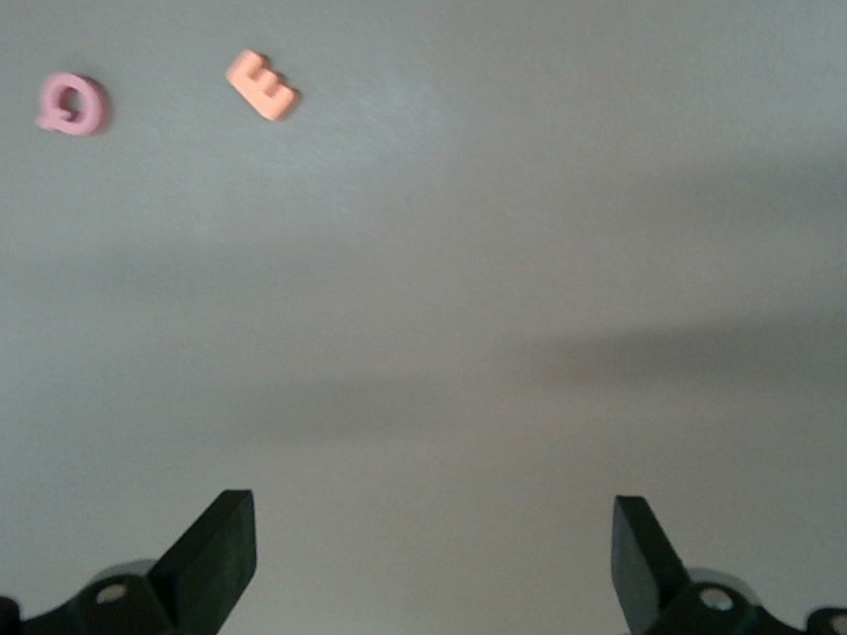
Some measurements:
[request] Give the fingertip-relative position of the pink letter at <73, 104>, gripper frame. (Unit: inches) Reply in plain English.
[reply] To touch the pink letter at <73, 104>, the robot must shift its gripper 8.3 inches left, 6.0 inches up and 7.1 inches forward.
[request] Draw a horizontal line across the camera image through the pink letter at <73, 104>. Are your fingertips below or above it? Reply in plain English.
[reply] In the camera image, the fingertips are below the pink letter at <73, 104>.
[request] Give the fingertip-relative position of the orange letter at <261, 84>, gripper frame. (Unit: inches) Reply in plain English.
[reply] To touch the orange letter at <261, 84>, the robot must shift its gripper 3.8 inches left, 6.1 inches up and 6.2 inches forward.
